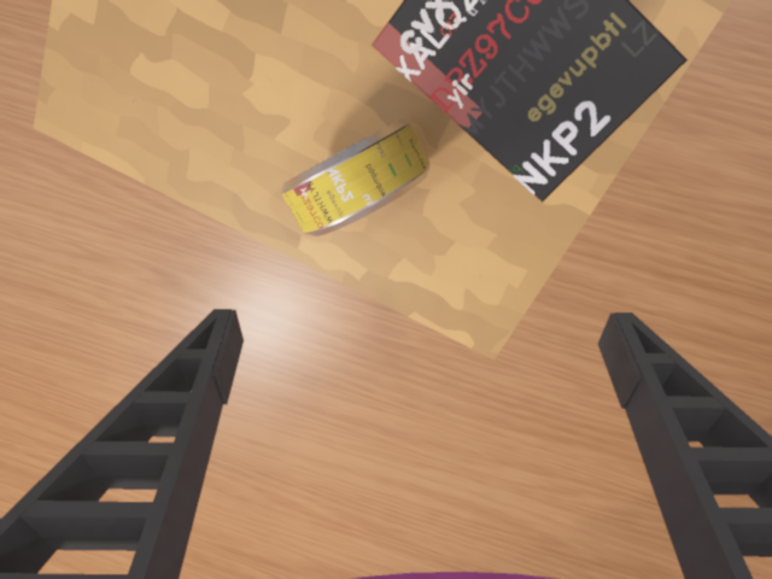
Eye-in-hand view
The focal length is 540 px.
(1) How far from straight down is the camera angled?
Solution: Around 25°.
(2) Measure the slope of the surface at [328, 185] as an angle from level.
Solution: Around 2°.
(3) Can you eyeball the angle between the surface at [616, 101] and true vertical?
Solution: Around 90°.
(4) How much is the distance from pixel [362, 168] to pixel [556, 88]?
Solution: Around 14 centimetres.
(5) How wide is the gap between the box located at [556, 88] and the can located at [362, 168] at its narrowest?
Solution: Around 3 centimetres.
